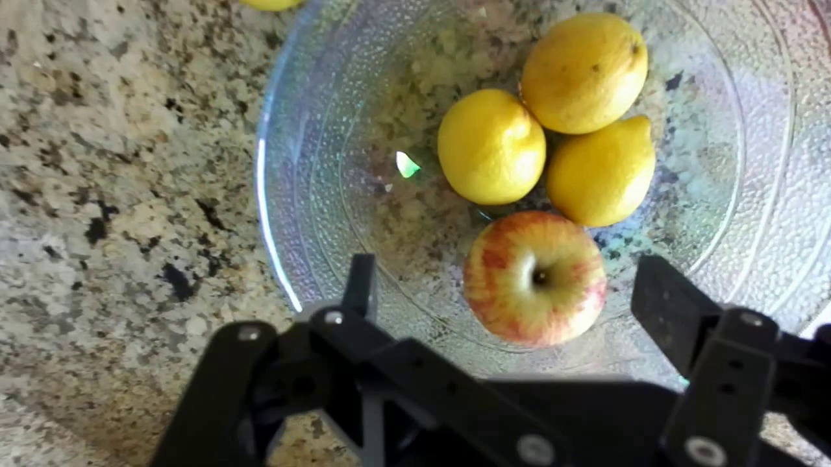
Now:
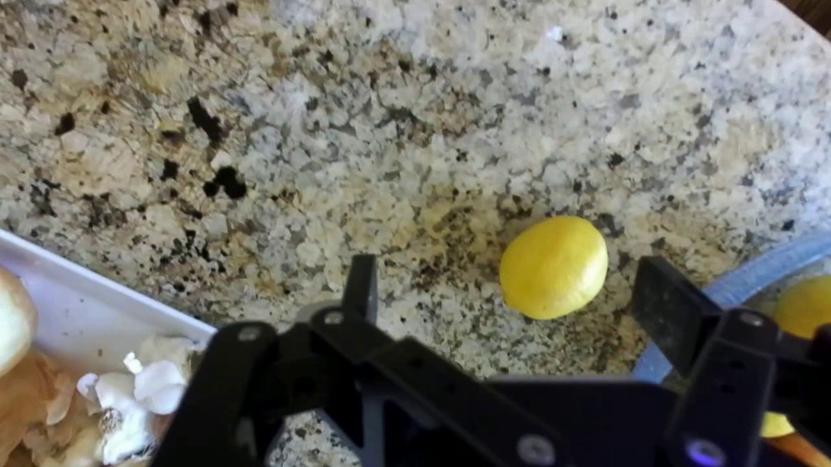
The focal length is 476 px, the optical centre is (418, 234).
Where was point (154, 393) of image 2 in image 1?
out of view
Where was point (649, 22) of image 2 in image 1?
out of view
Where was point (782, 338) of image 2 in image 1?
on the gripper
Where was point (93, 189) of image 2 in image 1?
out of view
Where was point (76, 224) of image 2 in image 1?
out of view
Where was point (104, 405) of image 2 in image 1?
out of view
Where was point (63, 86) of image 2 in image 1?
out of view
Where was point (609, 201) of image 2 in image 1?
out of view
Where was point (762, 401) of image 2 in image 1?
on the gripper
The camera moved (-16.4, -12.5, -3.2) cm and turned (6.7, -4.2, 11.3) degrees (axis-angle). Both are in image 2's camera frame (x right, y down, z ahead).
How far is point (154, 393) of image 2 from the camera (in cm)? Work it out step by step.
Match in image 1: out of view, so can't triangulate
Depth by eye ≈ 29.7 cm
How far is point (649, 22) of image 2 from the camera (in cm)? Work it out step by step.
Match in image 1: out of view, so can't triangulate
Depth by eye ≈ 28.2 cm
